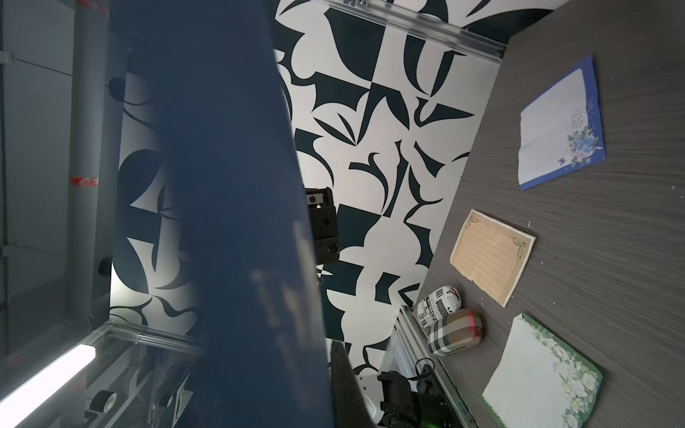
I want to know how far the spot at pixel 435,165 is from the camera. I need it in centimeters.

69.1

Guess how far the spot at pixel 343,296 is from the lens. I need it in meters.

0.774

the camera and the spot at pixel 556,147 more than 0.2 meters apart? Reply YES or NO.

YES

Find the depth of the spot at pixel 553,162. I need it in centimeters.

38.1

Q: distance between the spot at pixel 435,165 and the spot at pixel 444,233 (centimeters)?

18.8

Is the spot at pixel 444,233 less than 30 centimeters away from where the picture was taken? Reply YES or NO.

NO

